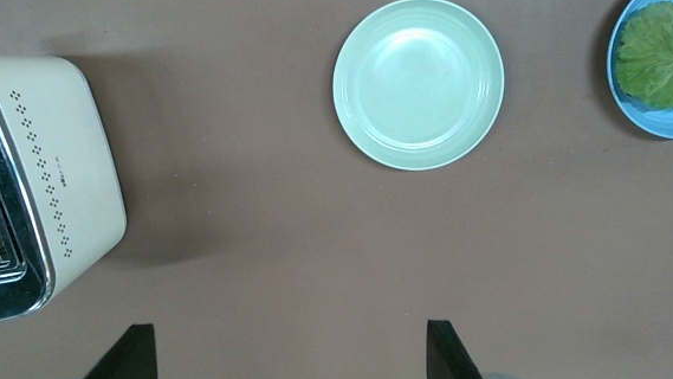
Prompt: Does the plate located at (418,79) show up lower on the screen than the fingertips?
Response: No.

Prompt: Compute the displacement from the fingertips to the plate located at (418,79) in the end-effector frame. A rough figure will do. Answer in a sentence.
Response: It's 12 cm right, 12 cm up and 39 cm forward.

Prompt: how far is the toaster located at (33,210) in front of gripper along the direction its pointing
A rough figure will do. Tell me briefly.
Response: Something like 25 cm.

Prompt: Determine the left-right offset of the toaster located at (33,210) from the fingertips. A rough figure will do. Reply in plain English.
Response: 25 cm left to line up with the toaster located at (33,210).

